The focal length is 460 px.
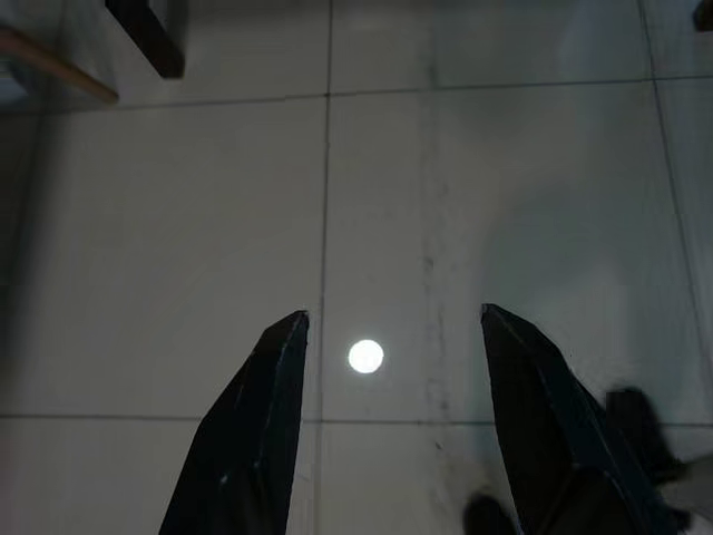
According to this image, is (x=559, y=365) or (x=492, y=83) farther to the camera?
(x=492, y=83)

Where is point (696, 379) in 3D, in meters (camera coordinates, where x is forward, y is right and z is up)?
(0.632, 0.471, -0.160)

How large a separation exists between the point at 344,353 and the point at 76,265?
1.696 ft

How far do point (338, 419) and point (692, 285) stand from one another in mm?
556

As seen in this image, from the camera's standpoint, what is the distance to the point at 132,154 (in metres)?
0.821

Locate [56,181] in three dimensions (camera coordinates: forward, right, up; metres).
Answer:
(0.831, -0.561, 0.155)

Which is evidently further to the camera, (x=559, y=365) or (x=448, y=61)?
(x=448, y=61)

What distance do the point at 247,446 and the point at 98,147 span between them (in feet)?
3.037

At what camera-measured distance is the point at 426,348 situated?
0.675 m

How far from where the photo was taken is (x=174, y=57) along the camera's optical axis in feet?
2.639

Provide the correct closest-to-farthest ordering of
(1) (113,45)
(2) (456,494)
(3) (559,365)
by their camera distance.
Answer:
(3) (559,365) < (2) (456,494) < (1) (113,45)

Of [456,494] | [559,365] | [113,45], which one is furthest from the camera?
[113,45]

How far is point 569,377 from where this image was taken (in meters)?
0.079

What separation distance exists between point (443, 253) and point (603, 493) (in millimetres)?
655

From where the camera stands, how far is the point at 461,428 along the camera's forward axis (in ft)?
2.110

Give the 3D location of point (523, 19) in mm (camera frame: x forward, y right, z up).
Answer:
(827, 298, 451)

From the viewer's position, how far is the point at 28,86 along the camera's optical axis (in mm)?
843

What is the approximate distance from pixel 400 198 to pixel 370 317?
0.652 feet

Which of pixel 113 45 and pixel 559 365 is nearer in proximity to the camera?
pixel 559 365

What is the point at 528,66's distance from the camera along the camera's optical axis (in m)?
0.805

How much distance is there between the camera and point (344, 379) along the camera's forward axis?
26.67 inches

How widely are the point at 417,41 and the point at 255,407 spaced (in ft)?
2.846

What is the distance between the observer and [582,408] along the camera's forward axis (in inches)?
2.88
